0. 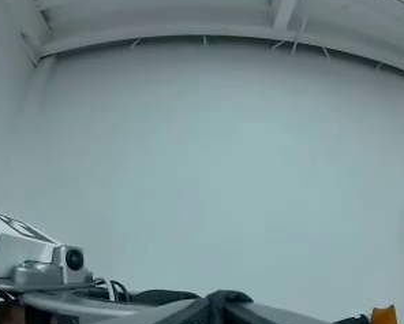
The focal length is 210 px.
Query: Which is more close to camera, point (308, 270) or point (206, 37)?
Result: point (308, 270)
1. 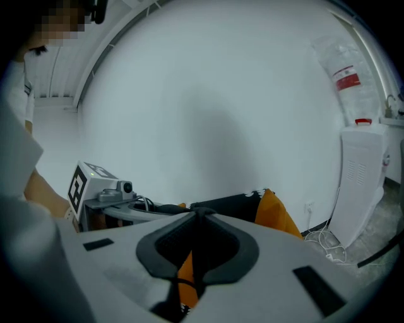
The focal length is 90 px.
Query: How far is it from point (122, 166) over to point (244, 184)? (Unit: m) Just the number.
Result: 1.02
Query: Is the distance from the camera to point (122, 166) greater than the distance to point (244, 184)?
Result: Yes
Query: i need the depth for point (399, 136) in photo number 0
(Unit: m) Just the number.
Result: 1.30
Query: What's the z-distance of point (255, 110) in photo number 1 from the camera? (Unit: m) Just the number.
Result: 0.39
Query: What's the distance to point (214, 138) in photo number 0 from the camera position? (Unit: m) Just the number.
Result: 1.23
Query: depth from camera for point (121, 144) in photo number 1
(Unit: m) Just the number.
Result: 0.69
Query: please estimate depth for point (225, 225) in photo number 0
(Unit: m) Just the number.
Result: 1.02
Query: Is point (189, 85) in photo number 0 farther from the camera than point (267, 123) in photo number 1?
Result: Yes
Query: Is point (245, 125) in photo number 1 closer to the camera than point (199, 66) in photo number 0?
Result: Yes
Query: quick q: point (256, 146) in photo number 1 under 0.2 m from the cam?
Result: No
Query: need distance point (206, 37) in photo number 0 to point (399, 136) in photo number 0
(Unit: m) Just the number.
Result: 1.80
